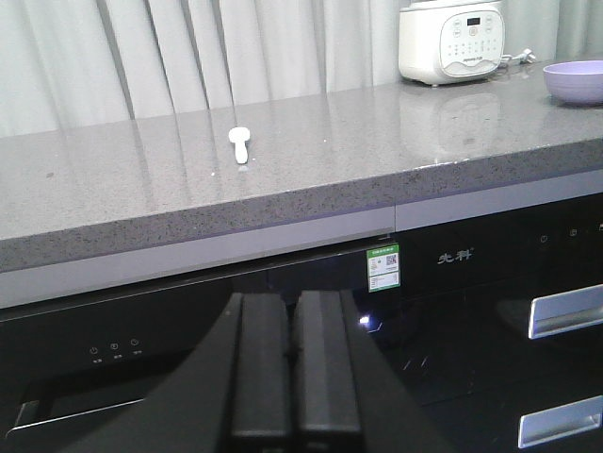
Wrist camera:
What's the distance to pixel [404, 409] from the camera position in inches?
3 inches

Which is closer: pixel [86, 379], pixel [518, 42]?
pixel [86, 379]

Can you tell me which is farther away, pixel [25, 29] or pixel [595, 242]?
pixel [25, 29]

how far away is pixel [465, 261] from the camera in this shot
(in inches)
26 inches

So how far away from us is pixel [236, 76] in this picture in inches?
44 inches

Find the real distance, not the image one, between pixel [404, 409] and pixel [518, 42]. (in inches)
53 inches

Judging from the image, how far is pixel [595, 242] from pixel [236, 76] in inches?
32 inches

